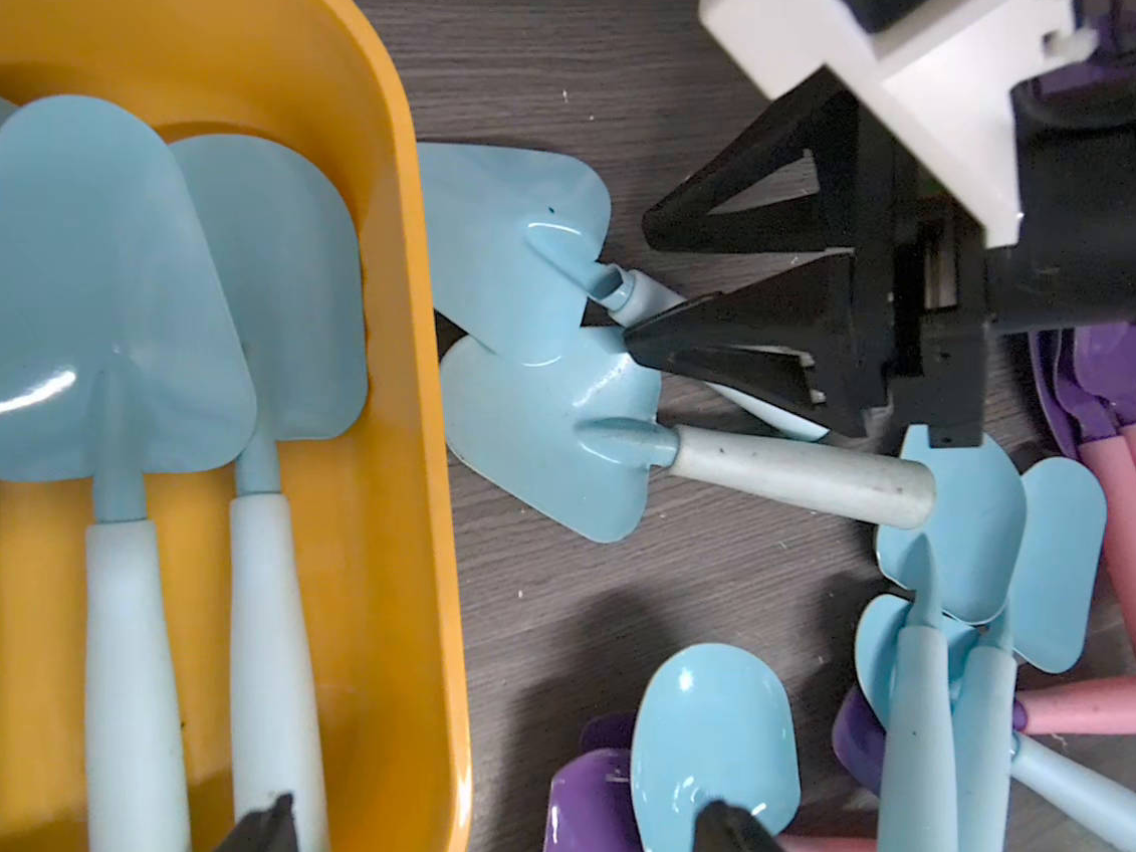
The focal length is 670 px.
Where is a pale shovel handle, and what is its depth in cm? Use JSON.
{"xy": [877, 489], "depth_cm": 24.8}
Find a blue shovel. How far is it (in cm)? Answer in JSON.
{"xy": [99, 381], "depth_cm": 16.8}
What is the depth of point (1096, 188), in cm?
15.5
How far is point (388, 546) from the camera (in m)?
0.19
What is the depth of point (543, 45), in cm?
25.0
